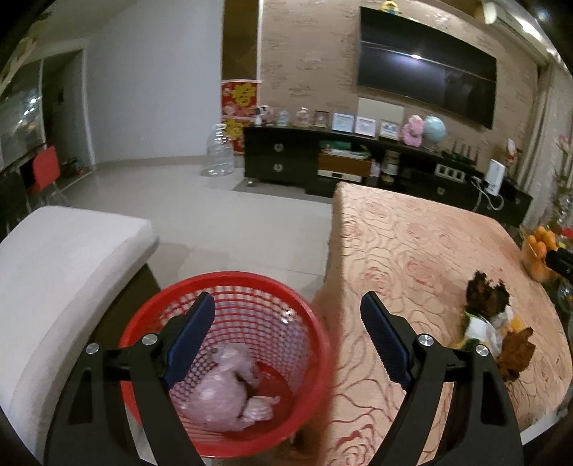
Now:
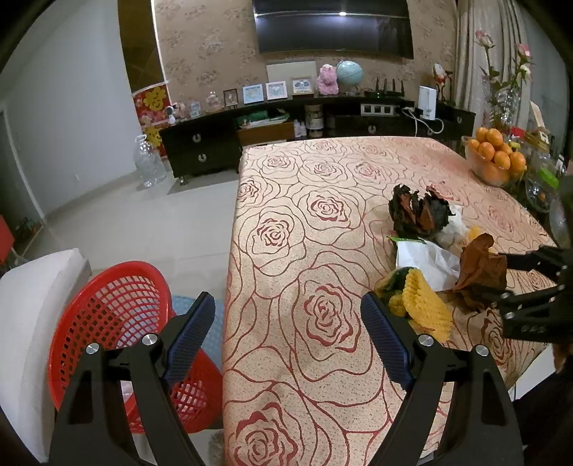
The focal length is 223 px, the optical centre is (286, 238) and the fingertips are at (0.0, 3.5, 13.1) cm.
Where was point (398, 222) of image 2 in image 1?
[471, 301]
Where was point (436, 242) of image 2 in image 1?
[490, 322]
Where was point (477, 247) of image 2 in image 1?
[522, 336]
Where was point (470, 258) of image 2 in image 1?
[515, 342]
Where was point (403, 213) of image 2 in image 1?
[476, 294]
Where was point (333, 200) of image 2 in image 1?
[423, 264]
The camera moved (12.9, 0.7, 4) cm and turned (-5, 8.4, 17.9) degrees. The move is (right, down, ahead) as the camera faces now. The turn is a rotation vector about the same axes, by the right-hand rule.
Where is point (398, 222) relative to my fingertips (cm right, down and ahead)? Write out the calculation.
Same point in image 1: (471, 301)
Lens distortion: too large to triangulate
Estimated depth ~ 27.2 cm
Right of the camera ~ 15.0 cm
Down from the camera ~ -2.2 cm
Offset = (right, down, depth) - fingertips = (15.0, -2.2, 27.2) - (0.0, 3.5, 13.1) = (15.0, -5.7, 14.1) cm
Would closing now pinch that exact spot? no
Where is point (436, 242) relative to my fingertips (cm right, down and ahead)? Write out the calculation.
Same point in image 1: (490, 322)
Lens distortion: too large to triangulate
Estimated depth ~ 25.0 cm
Right of the camera ~ 20.1 cm
Down from the camera ~ 0.4 cm
Offset = (right, down, depth) - fingertips = (20.1, 0.4, 25.0) - (0.0, 3.5, 13.1) = (20.1, -3.1, 11.9) cm
Would closing now pinch that exact spot? no
